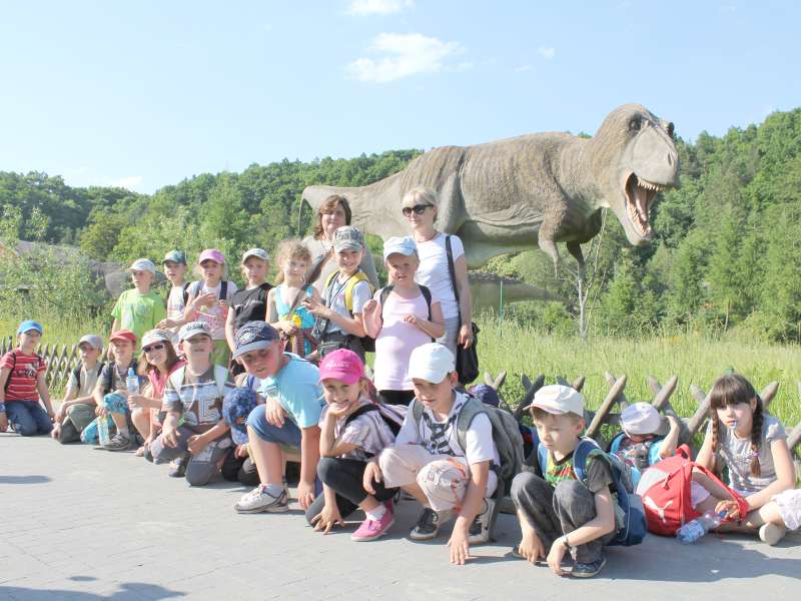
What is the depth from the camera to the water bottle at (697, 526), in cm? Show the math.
Opposite edges: (682, 542), (723, 514)
Real size across the view: about 23.9 cm
Size in the image = sqrt((723 - 682)^2 + (542 - 514)^2) = 50 px
Focal length: about 750 px
Depth = focal length * real size / size in the image = 750 * 23.9 / 50 = 358.5 cm
